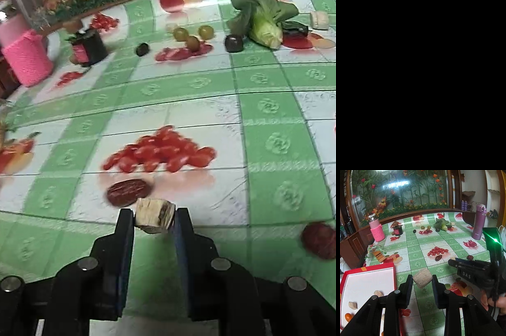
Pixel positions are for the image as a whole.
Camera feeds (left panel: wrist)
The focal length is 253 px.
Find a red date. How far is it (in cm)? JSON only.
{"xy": [129, 191], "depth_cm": 18.6}
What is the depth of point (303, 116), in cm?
19.0
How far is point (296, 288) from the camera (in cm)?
6.1
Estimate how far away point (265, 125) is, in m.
0.20
